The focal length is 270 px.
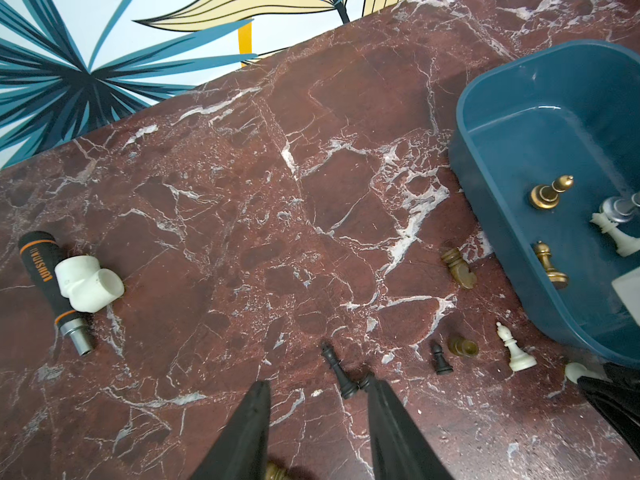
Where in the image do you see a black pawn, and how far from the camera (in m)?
(442, 359), 0.242 m

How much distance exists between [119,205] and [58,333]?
153mm

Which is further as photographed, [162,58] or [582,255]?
[162,58]

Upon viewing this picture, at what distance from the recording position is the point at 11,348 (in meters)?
0.308

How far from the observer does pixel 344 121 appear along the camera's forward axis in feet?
1.091

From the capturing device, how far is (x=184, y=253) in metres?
0.312

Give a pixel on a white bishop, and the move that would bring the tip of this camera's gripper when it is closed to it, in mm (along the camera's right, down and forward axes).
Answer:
(513, 349), offset (169, 39, 140)

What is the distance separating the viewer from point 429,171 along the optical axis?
0.300 m

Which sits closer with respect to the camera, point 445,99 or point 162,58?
point 445,99

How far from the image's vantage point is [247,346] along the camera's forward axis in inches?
10.81

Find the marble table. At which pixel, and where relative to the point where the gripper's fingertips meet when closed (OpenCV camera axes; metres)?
(225, 208), offset (-0.112, -0.085, 0.225)

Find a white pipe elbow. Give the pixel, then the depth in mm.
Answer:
(91,282), 279 mm

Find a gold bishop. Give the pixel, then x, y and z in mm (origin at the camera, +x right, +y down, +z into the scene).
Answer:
(549, 193), at (220, -42, 259)

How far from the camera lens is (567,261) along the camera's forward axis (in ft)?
0.834

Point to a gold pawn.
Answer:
(559, 280)

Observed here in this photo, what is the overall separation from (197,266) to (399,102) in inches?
11.89

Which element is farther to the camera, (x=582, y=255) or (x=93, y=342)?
(x=93, y=342)

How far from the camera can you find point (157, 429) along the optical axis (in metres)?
0.264

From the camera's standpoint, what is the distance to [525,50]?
1.071ft

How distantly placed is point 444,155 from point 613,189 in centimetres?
16.0

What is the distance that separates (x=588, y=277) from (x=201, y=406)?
1.259 ft

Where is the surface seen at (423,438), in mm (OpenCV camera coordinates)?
(26, 47, 68)

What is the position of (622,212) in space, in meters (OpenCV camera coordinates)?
(0.279, -0.024, 0.250)
